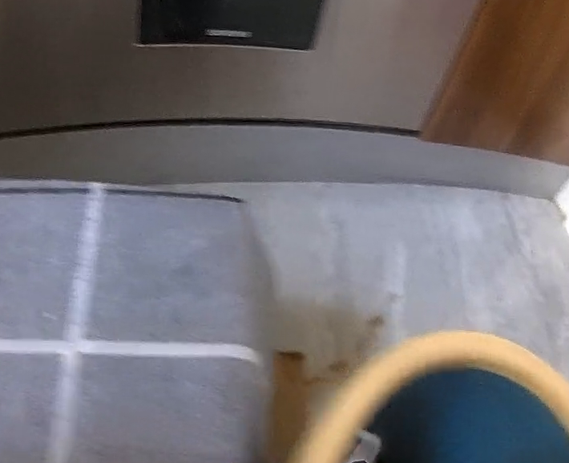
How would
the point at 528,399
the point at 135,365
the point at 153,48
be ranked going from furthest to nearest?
the point at 153,48, the point at 528,399, the point at 135,365

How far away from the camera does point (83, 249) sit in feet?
0.919

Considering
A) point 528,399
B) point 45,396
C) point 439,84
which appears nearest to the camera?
point 45,396

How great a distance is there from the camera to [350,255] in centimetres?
65.6

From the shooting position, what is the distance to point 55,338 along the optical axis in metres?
0.240

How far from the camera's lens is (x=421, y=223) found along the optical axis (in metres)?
0.742

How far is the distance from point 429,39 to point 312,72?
0.511 ft

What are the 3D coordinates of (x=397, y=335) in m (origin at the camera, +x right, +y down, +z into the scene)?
(0.144, 0.121, 0.596)

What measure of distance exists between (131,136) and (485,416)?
47.6 cm

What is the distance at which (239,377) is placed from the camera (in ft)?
0.837

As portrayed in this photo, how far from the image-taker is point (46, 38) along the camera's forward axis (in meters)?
0.428

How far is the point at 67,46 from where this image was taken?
44.5cm

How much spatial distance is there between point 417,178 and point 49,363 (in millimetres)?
666

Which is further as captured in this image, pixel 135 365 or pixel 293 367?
pixel 293 367

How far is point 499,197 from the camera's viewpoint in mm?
862

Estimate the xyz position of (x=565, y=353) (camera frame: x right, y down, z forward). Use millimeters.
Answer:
(457, 155, 676)

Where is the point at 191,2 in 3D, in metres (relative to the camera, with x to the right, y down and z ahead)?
(-0.076, -0.232, 0.453)

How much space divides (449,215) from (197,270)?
58.5cm

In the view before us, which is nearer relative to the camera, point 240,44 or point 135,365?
point 135,365

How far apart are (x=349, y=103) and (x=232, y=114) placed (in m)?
0.151

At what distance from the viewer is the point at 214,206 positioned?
0.326 metres

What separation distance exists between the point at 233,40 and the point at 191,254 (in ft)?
0.995

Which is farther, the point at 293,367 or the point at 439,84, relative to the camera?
the point at 439,84
